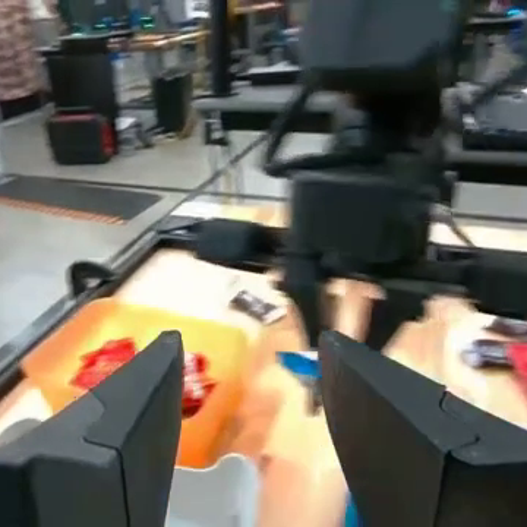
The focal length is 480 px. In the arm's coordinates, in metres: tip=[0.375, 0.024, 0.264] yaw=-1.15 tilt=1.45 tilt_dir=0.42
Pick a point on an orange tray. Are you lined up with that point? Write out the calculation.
Orange tray: at (109, 319)
Spot straight below the gripper: below the image
Error right in the image ≈ -0.131 m
Error up in the image ≈ 0.349 m
Image right, in the arm's axes = (cos(yaw), sin(yaw)) = (cos(-1.15), sin(-1.15)) = (0.408, -0.913)
Image up, in the arm's axes = (-sin(yaw), cos(yaw)) = (0.913, 0.408)
Move = error right × image right + error up × image up = -0.131 × (0.408, -0.913) + 0.349 × (0.913, 0.408) = (0.265, 0.262) m
New position = tip + move = (0.375, 0.024) + (0.265, 0.262) = (0.640, 0.286) m
Length of the move = √(0.265² + 0.262²) = 0.373 m
Lined up (within 0.02 m)? 0.373 ≥ 0.02, so no
